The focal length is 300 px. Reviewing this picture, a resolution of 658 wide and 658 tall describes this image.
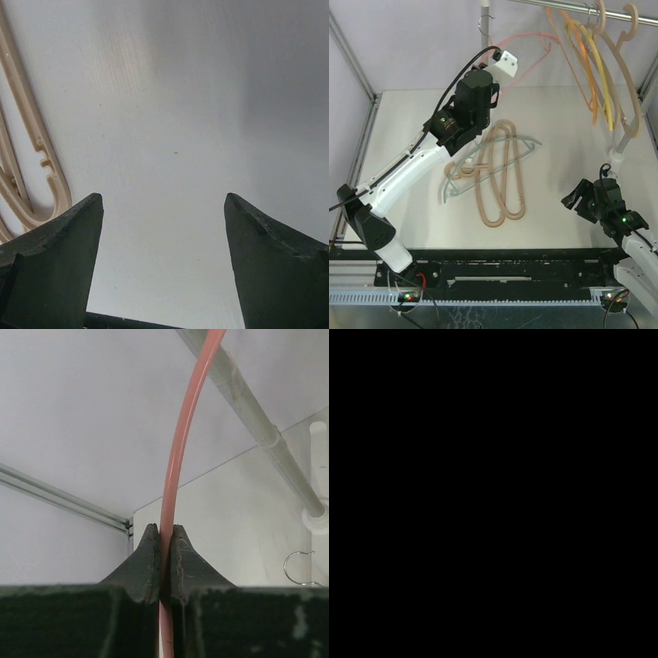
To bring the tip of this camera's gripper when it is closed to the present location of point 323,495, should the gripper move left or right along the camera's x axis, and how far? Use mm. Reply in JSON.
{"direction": "right", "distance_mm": 263}

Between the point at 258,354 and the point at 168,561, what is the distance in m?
0.461

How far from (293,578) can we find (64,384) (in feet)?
1.625

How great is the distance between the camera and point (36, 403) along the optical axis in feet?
1.689

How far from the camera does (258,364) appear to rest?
474mm

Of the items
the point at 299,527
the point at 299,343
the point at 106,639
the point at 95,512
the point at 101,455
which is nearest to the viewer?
the point at 106,639

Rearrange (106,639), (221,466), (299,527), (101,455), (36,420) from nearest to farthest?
(106,639) < (299,527) < (36,420) < (101,455) < (221,466)

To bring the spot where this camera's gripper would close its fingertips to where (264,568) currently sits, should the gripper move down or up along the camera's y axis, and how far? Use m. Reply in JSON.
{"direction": "down", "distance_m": 0.116}

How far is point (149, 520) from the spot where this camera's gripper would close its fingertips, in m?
0.651

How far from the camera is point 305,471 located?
1.754 feet

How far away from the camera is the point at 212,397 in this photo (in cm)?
52.3

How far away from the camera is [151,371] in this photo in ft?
1.561

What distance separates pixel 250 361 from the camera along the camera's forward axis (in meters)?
0.469

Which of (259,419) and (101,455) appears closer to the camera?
(259,419)

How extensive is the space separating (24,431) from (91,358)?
21.2cm

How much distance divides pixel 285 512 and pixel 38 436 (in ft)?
1.613

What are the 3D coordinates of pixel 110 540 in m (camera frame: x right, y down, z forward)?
(-0.150, 0.131, 0.823)

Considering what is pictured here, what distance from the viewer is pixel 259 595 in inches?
1.29

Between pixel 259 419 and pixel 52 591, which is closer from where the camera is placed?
pixel 52 591

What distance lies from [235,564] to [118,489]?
342mm

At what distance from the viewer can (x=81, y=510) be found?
77.1cm

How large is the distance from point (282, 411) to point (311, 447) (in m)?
0.090

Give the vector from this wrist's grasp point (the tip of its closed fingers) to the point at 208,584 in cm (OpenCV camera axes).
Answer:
(1.0, 0.5, -7.4)

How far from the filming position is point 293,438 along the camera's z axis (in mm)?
579

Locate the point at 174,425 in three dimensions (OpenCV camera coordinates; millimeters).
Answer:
(20, -133, 575)

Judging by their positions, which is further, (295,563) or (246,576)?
(246,576)

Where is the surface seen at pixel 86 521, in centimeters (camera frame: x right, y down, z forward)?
(-20.6, 7.6, 78.5)
